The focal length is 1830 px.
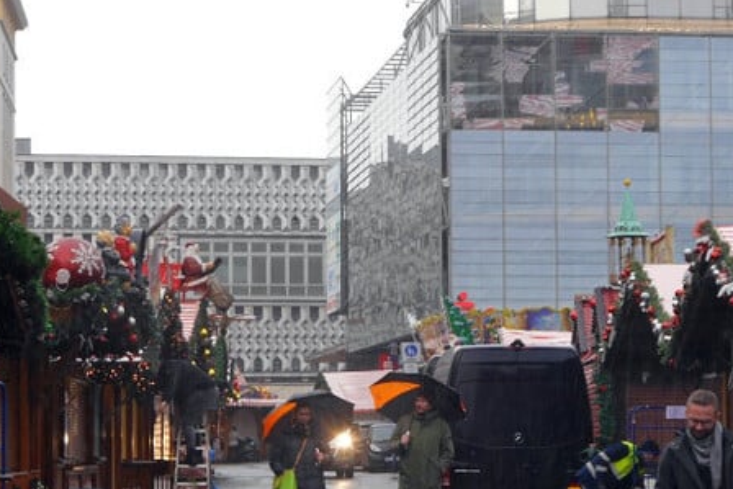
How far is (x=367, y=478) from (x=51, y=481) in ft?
141

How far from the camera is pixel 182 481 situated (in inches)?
1051

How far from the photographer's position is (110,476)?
97.6ft

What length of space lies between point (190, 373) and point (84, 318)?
6.35m

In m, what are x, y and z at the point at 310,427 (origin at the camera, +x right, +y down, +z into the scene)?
(-0.64, 2.09, 20.83)

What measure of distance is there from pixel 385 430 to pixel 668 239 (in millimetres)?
34285

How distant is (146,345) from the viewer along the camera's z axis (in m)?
25.0

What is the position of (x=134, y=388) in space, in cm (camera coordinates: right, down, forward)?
(-354, 220, 2782)

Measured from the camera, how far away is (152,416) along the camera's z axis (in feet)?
128

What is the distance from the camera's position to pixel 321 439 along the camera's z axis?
2151 cm

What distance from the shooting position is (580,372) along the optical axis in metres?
25.9

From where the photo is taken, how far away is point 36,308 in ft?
47.3

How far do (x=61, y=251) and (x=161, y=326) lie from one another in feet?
29.4

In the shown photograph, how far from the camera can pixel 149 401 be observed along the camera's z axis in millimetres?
36812

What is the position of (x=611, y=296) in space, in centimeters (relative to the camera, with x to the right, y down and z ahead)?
(457, 99, 3449)

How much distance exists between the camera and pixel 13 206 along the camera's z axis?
11.6 m

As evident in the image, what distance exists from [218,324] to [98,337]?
3171 cm
